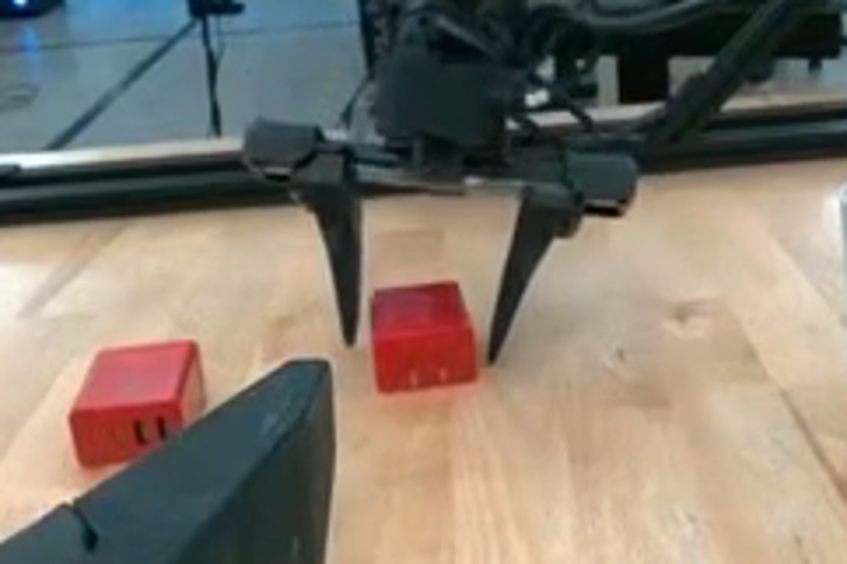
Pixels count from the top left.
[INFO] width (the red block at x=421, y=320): 4.5 cm
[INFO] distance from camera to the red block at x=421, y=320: 51.7 cm
